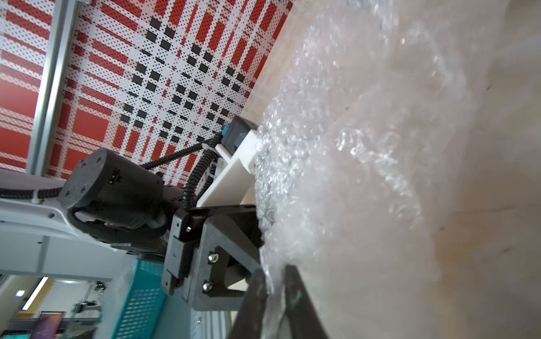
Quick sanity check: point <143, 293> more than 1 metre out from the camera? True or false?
False.
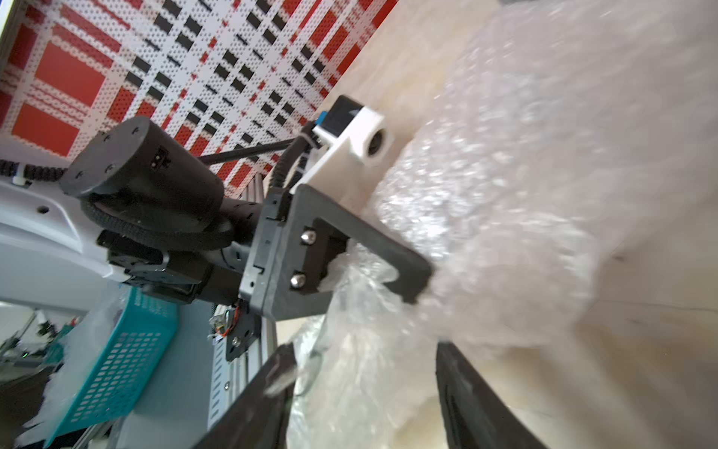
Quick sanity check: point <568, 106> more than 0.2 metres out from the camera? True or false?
False.
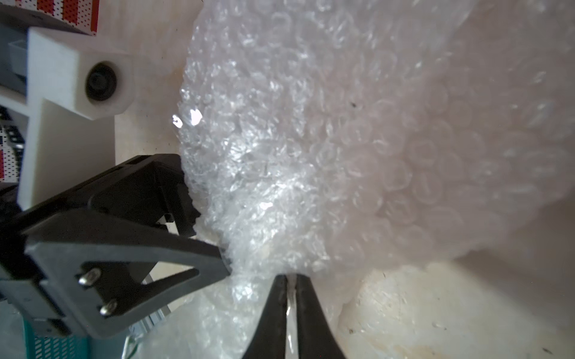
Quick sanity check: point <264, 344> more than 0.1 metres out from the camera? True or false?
False.
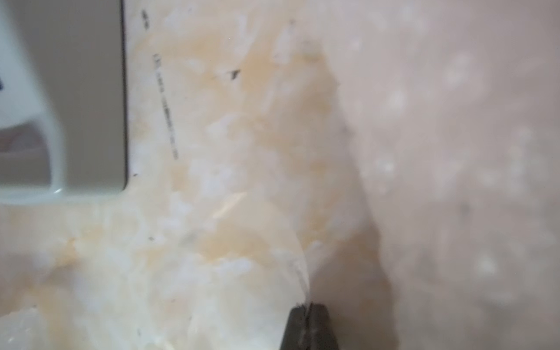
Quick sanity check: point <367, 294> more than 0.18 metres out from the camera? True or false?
False.
